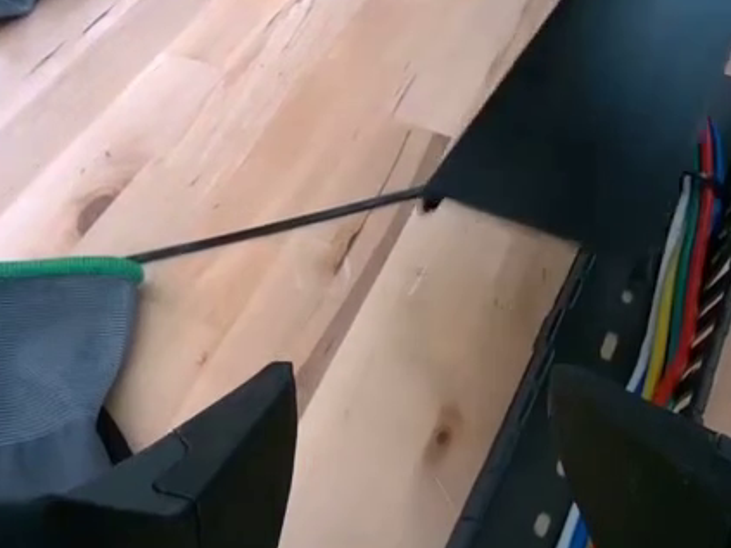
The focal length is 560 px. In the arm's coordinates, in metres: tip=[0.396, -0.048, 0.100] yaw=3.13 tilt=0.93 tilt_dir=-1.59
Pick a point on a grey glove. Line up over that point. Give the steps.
Grey glove: at (19, 369)
Where the gripper would land: (405, 506)
Offset right in the image ≈ -0.140 m
Offset up in the image ≈ 0.042 m
Image right, in the arm's axes = (cos(yaw), sin(yaw)) = (cos(3.13), sin(3.13)) = (-1.000, 0.012)
Image up, in the arm's axes = (-sin(yaw), cos(yaw)) = (-0.012, -1.000)
Move = offset right × image right + offset up × image up = -0.140 × (-1.000, 0.012) + 0.042 × (-0.012, -1.000) = (0.139, -0.044) m
Goal = tip + move = (0.396, -0.048) + (0.139, -0.044) = (0.535, -0.092) m
Length of the move = √(0.139² + (-0.044)²) = 0.146 m
Lined up before moving (within 0.02 m)? 0.146 ≥ 0.02, so no
